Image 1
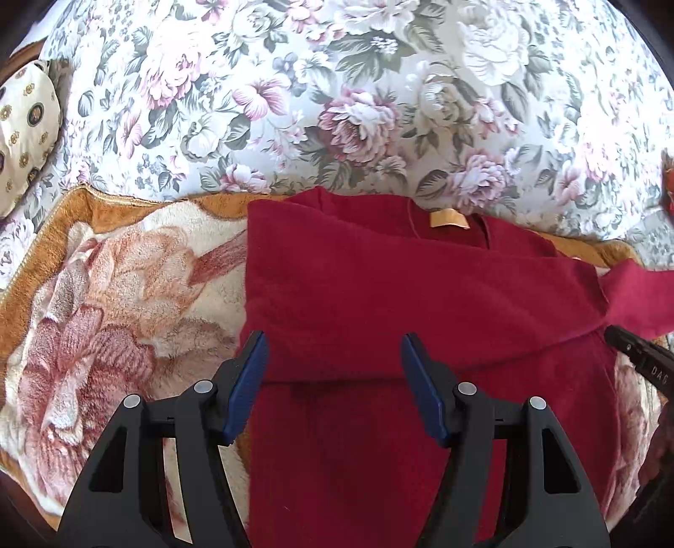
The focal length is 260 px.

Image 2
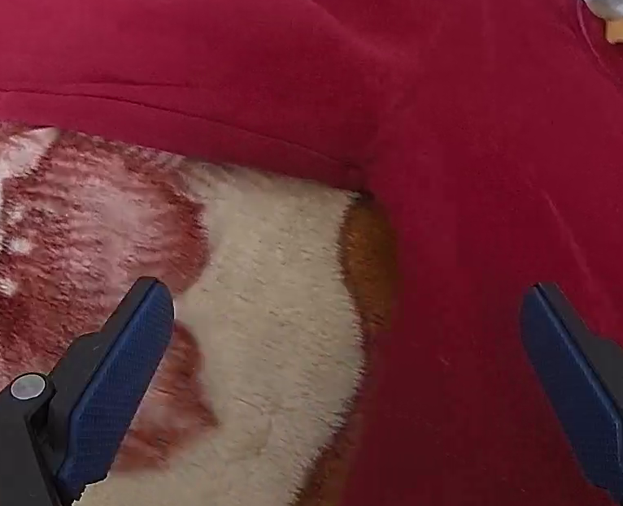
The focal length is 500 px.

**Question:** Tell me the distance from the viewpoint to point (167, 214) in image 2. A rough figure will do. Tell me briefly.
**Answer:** Along the camera's viewing axis, point (167, 214) in image 2 is 21 centimetres out.

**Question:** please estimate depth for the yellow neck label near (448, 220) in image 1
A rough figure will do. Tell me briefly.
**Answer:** The camera is separated from the yellow neck label near (448, 220) in image 1 by 26 centimetres.

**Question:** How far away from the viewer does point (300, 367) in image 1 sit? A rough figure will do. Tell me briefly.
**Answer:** The range from the camera to point (300, 367) in image 1 is 15 centimetres.

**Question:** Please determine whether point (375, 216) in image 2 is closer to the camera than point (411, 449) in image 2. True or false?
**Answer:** false

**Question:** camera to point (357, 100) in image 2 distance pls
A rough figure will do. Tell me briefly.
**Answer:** Point (357, 100) in image 2 is at a depth of 22 centimetres.

